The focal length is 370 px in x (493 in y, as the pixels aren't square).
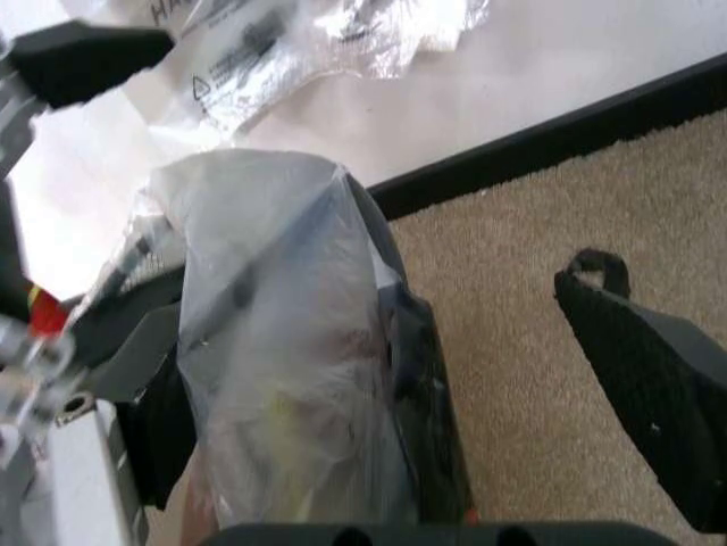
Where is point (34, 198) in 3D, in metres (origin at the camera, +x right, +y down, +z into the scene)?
(-0.535, -0.097, 0.601)

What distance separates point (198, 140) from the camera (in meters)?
0.396

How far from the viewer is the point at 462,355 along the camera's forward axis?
15.68 inches

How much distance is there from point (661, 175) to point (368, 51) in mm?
322

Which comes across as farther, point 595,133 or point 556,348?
point 595,133

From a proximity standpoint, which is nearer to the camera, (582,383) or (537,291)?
(582,383)

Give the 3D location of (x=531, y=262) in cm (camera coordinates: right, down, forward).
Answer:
(19.1, -1.2, 40.8)

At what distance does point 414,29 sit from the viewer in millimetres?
304

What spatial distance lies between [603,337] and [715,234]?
0.362 m

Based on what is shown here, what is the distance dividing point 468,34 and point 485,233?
17.1cm

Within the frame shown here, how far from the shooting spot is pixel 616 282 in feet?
1.172

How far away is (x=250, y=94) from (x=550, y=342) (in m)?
0.364

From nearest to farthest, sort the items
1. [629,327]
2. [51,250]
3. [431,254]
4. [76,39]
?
[629,327] < [76,39] < [431,254] < [51,250]

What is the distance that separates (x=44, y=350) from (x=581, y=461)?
0.361 meters

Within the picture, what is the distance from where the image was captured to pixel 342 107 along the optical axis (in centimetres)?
43.0

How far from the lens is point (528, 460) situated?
0.327m

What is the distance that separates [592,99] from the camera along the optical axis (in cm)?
39.4

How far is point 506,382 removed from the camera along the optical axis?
365 mm

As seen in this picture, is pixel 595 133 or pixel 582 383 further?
pixel 595 133

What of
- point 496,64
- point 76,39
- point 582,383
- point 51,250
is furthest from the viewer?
point 51,250

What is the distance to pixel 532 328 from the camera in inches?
14.83

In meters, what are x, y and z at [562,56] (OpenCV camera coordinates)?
(0.206, -0.167, 0.368)

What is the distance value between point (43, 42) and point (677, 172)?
51.6cm
